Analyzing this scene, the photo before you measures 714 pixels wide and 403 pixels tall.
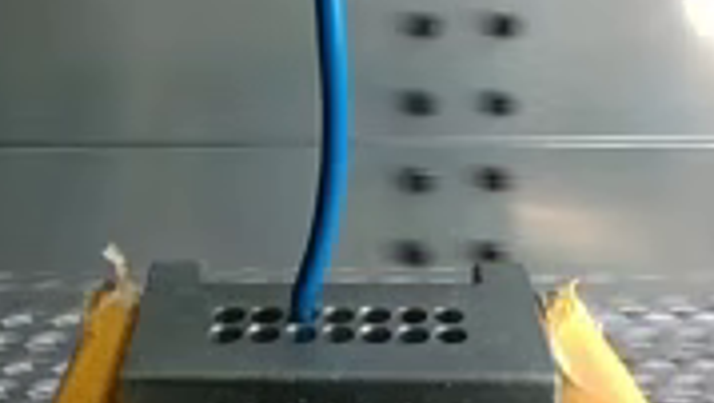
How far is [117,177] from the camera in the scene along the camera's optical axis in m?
0.47

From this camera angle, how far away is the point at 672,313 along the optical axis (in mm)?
488

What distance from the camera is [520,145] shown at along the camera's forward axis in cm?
46.9

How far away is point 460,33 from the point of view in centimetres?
45.8

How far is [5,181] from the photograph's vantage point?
466 millimetres

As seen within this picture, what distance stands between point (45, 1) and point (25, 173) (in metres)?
0.07

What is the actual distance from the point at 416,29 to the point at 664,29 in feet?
0.31

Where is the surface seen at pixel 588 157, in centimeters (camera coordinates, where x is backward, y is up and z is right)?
(-47.1, 1.7, 9.0)

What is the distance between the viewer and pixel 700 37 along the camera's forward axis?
1.514 ft

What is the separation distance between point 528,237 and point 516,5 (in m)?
0.09

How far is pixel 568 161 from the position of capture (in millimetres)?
471

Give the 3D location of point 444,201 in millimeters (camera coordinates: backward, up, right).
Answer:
(-473, 0, 34)

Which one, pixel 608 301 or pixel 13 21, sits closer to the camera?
pixel 13 21

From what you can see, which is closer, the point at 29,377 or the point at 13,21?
the point at 13,21

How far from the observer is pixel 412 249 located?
0.48 m
